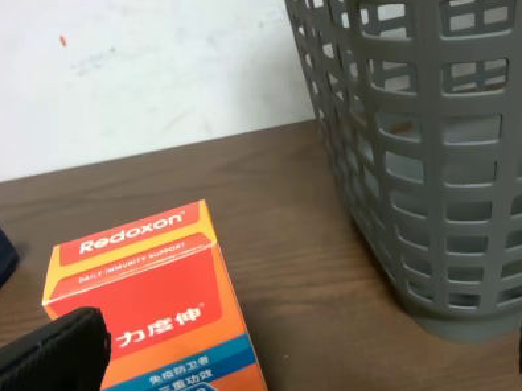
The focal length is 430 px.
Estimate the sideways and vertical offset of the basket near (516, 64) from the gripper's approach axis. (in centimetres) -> 7.5 cm right, then 4.2 cm up.
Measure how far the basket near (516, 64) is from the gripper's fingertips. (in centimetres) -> 12.5 cm.
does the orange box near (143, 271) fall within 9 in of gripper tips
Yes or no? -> Yes.
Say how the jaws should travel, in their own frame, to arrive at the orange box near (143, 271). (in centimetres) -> 6.6 cm left, then 3.3 cm down, then 6.4 cm forward.
